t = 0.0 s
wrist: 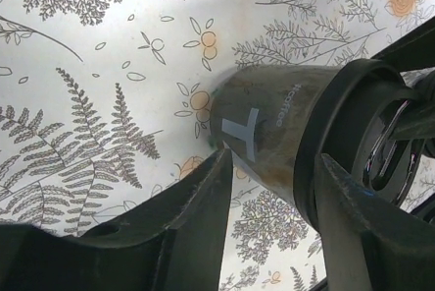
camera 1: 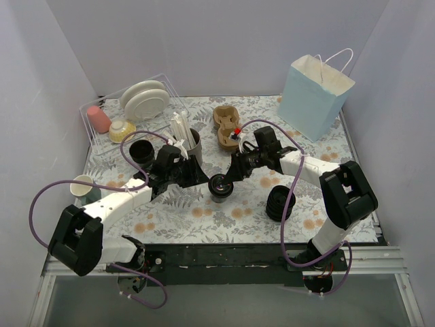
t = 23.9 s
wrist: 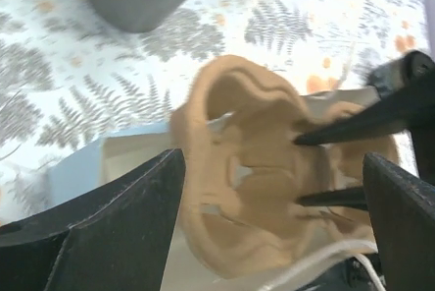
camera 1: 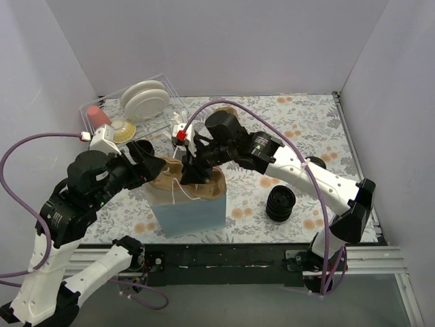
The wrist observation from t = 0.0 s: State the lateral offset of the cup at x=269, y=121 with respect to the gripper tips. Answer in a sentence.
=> I need to move sideways to line up with the cup at x=269, y=121, and the move is 2 millimeters left.
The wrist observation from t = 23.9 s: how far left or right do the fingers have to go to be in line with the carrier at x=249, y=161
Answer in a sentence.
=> To line the gripper up with the carrier at x=249, y=161, it needs to move 15 millimeters left.
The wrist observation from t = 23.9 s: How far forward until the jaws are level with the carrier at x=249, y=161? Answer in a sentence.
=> The forward distance from the fingertips along the gripper's axis to the carrier at x=249, y=161 is 50 millimeters.
